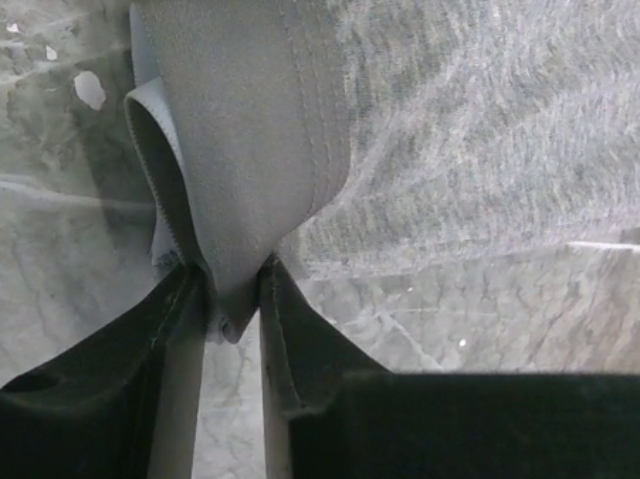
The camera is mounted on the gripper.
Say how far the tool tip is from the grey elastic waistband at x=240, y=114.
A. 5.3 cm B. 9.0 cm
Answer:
A
